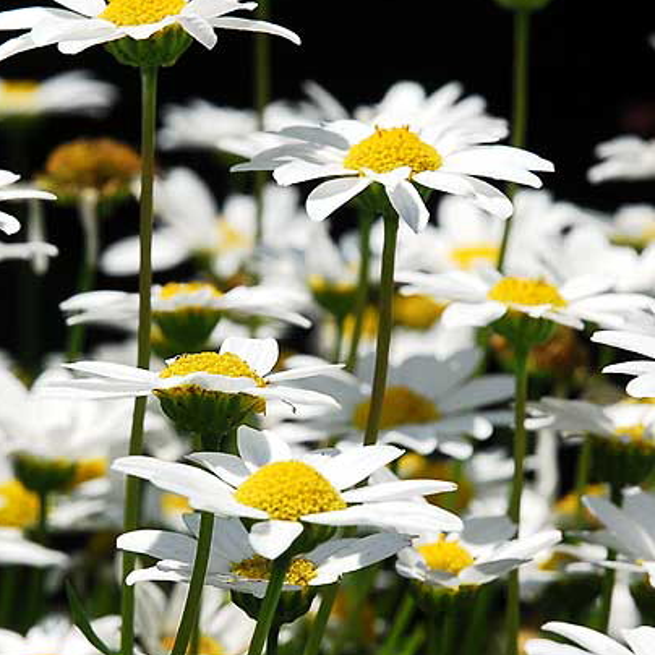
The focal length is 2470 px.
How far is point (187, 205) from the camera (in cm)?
52.7
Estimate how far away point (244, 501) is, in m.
0.290
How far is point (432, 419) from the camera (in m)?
0.394
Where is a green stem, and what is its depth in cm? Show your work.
Location: (518, 111)
Edges: (501, 269), (524, 10)
Span in pixels = √((524 − 501)² + (269 − 10)²) = 260 px
Real span ≈ 4.2 cm
Depth = focal length × real span ÷ span in pixels = 2470 × 4.2 ÷ 260 = 39.9 cm
